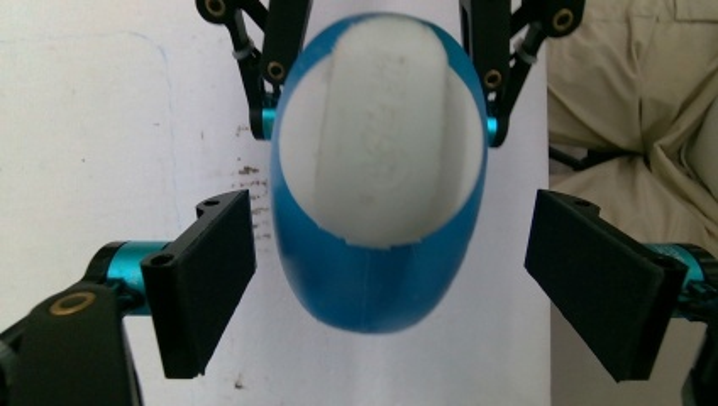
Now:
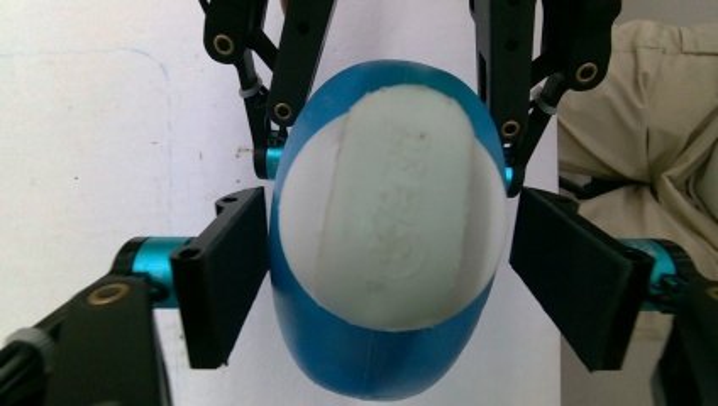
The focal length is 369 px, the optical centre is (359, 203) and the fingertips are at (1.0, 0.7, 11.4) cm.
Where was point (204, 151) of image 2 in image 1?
[205, 131]
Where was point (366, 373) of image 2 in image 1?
[364, 301]
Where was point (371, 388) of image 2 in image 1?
[370, 318]
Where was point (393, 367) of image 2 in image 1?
[389, 295]
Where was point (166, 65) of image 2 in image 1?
[165, 47]
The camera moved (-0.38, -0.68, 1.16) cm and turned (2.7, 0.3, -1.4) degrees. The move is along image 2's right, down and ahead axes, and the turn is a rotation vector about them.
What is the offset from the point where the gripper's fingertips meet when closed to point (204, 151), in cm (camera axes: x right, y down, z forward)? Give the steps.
In image 1: (205, 131)
Lens distortion: small
With the camera's turn undone = (205, 131) rotated by (-2.7, -0.3, 1.4) degrees = (206, 145)
Shift in y = 145 - 151 = -6 px, too small to triangulate
Depth by eye ~ 28.9 cm
Right of the camera = (x - centre x) * depth / focal length = (204 - 359) * 28.9 / 369 = -12.1 cm
Down from the camera = (y - centre y) * depth / focal length = (151 - 203) * 28.9 / 369 = -4.1 cm
Offset = (right, down, depth) - fingertips = (-12.1, -4.1, 28.9) - (1.0, 0.7, 11.4) = (-13.1, -4.8, 17.5) cm
Would the fingertips close on that exact spot? no
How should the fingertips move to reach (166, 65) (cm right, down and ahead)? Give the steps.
In image 1: (165, 47)
Lens distortion: small
With the camera's turn undone = (165, 47) rotated by (-2.7, -0.3, 1.4) degrees = (170, 62)
Shift in x = 170 - 166 = 4 px, too small to triangulate
Depth by eye ~ 29.1 cm
Right of the camera = (x - centre x) * depth / focal length = (166 - 359) * 29.1 / 369 = -15.2 cm
Down from the camera = (y - centre y) * depth / focal length = (65 - 203) * 29.1 / 369 = -10.9 cm
Offset = (right, down, depth) - fingertips = (-15.2, -10.9, 29.1) - (1.0, 0.7, 11.4) = (-16.2, -11.6, 17.7) cm
Would the fingertips close on that exact spot? no
